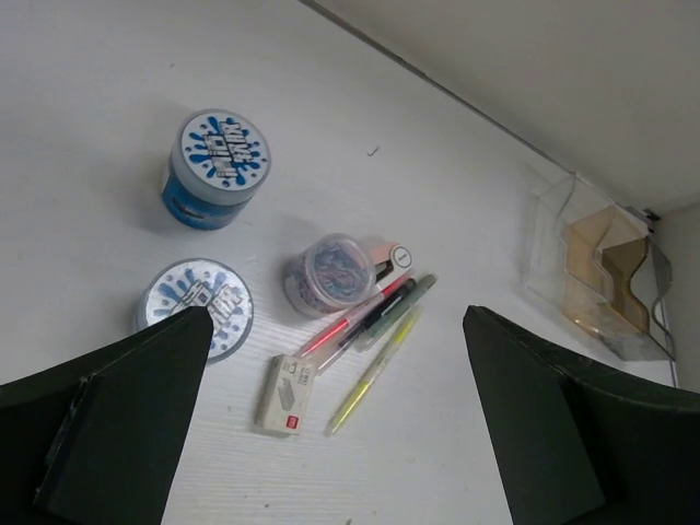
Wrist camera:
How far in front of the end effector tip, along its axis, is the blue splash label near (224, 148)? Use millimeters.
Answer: 162 millimeters
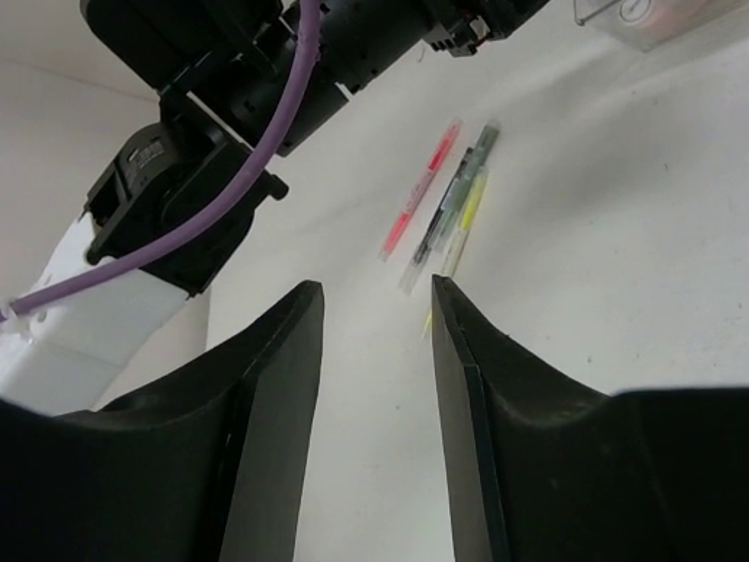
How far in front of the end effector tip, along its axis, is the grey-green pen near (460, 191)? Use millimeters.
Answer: 245 millimeters
